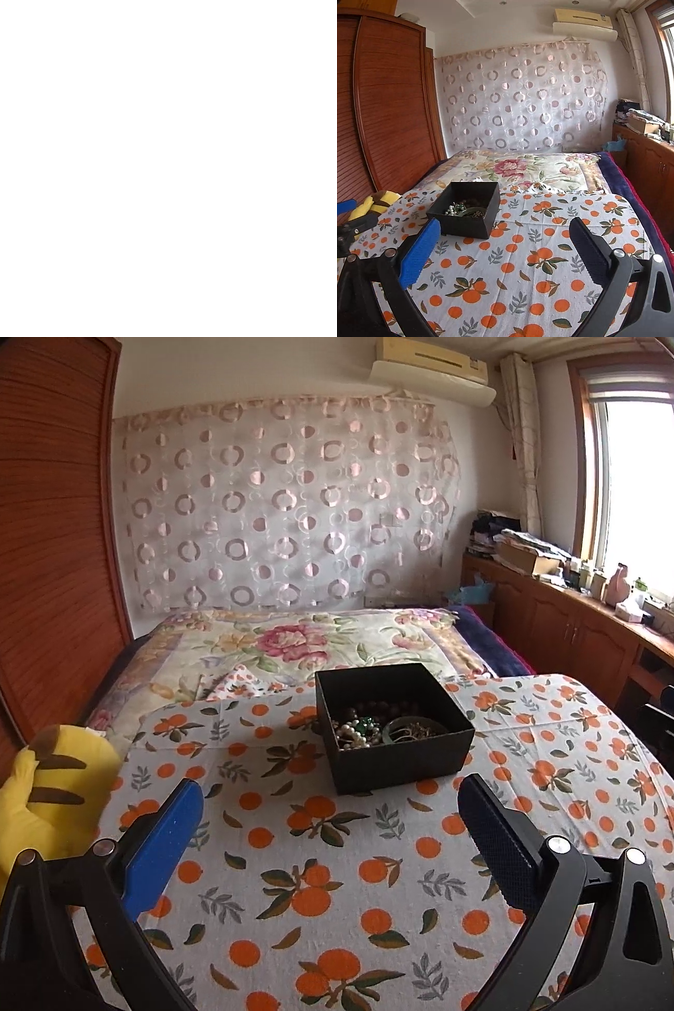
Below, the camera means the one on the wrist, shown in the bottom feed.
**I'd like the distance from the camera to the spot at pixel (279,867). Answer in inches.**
8.2 in

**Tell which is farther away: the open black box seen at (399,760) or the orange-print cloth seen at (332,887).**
the open black box

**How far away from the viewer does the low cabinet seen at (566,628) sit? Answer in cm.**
130.4 cm

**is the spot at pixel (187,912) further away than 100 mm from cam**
yes

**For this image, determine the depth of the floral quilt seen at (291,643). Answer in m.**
1.184 m

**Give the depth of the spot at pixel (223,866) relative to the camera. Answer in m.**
0.204 m

